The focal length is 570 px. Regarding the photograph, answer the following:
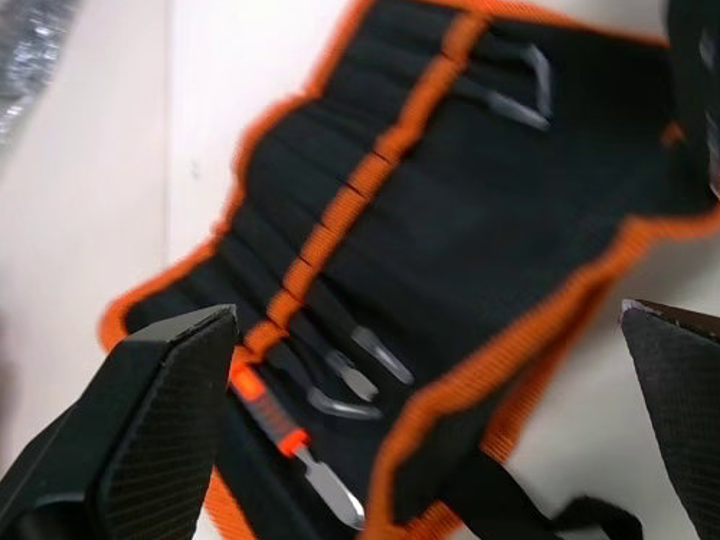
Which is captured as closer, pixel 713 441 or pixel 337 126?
pixel 713 441

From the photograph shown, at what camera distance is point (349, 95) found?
8.69 inches

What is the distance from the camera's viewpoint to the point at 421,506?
5.94 inches

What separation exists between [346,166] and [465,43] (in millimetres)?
61

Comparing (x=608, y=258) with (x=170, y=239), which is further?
(x=170, y=239)

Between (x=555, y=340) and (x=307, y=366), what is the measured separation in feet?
0.28

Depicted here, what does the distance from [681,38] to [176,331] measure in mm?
112

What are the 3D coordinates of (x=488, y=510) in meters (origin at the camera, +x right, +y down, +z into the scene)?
(0.033, 0.062, 0.145)

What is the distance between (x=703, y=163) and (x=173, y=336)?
4.44 inches

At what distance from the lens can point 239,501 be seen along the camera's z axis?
0.599 feet

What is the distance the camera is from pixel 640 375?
0.306ft

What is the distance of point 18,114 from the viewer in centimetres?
44.0

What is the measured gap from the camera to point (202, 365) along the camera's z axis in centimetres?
8.3

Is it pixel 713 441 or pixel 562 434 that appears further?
pixel 562 434

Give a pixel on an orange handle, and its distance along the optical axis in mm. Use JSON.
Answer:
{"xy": [284, 428], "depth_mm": 187}

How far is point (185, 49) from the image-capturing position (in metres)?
0.32

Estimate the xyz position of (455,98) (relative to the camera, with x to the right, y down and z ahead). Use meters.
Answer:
(0.034, -0.060, 0.196)

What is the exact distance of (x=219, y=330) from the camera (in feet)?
0.30
